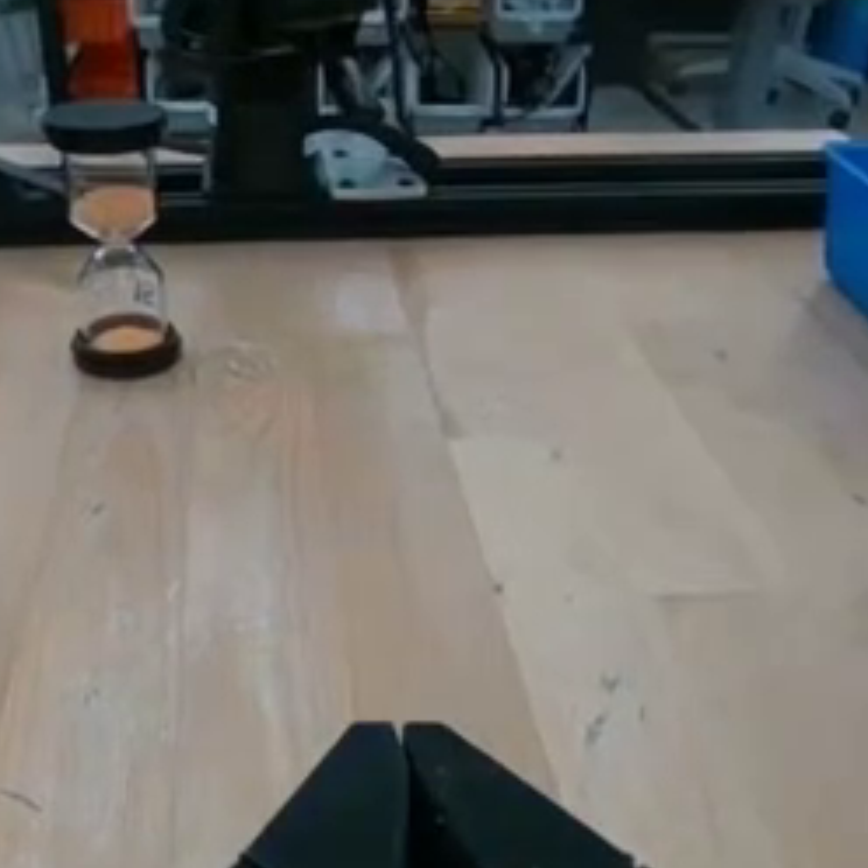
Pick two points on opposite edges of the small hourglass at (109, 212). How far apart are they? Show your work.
Physical size: about 10.3 cm
Opposite edges: (102, 104), (122, 376)
Size in pixels = sqrt((122 - 102)^2 + (376 - 104)^2) = 273 px
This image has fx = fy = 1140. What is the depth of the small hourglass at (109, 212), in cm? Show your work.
Distance = focal length * physical size / size in pixels = 1140 * 10.3 / 273 = 43.0 cm
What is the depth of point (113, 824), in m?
0.28
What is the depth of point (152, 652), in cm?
32.8
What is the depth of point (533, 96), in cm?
217.6
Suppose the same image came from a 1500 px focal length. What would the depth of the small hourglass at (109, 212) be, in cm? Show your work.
Distance = focal length * physical size / size in pixels = 1500 * 10.3 / 273 = 56.6 cm
